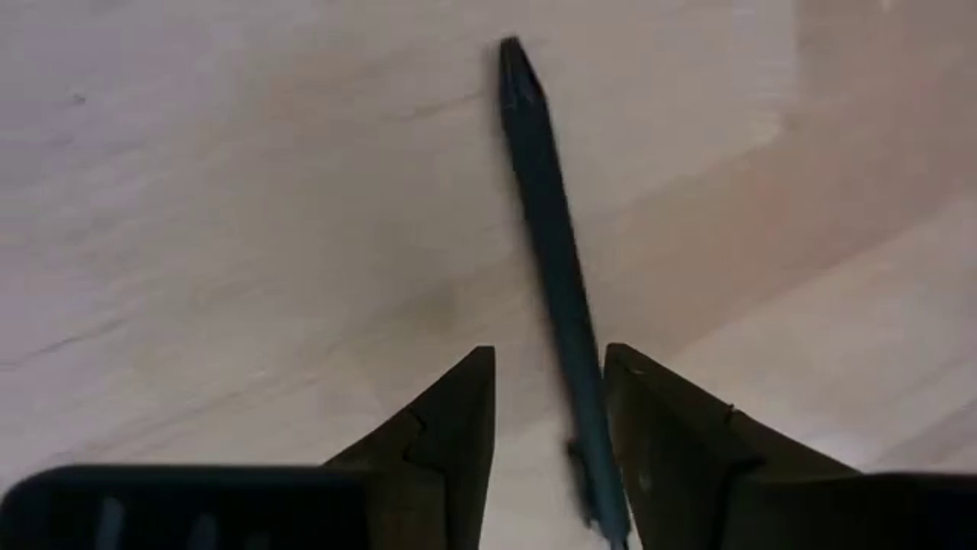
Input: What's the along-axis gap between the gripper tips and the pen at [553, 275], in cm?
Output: 1.7 centimetres
